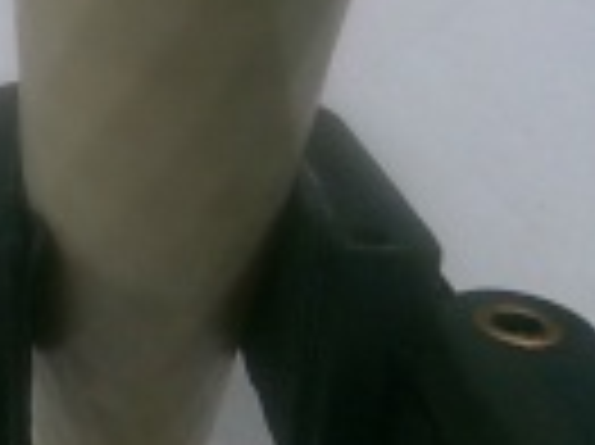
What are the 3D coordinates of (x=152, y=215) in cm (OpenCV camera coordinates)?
(-1.2, -0.1, 8.0)

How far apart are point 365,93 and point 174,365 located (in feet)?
0.684

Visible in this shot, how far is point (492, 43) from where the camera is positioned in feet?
1.026

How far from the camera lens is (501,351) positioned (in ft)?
0.242

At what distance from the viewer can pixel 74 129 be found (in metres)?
0.075

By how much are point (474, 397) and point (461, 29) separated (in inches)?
10.07

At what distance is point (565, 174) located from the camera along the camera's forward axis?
28.9cm

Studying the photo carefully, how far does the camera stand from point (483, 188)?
0.929 ft

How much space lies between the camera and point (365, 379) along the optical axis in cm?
8.3

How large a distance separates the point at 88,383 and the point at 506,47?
0.787 feet

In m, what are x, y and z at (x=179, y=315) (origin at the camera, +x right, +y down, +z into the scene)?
(-0.011, 0.008, 0.090)

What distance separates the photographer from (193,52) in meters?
0.068

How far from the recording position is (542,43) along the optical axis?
1.035ft

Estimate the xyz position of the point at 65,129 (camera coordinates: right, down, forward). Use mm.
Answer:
(-18, -7, 76)

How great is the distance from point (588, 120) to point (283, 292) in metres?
0.229

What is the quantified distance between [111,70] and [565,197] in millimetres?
231

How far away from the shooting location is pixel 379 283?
8.1cm
